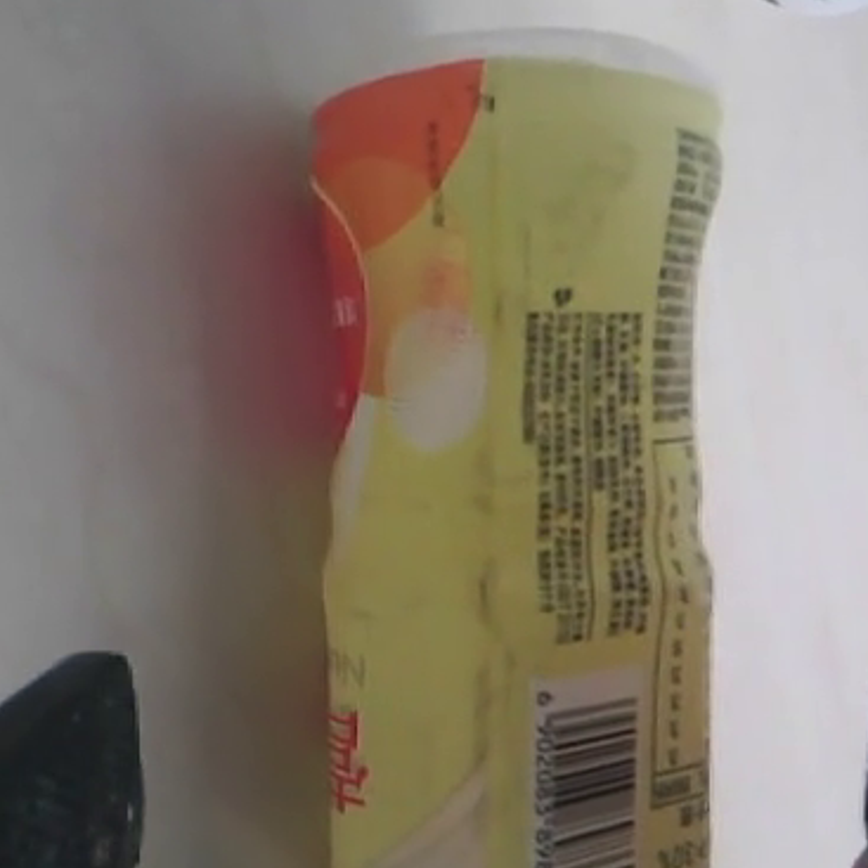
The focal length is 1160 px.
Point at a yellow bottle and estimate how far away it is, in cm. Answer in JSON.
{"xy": [521, 509], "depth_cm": 16.0}
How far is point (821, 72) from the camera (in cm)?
36.6
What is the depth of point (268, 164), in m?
0.19
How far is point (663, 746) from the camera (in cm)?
17.0
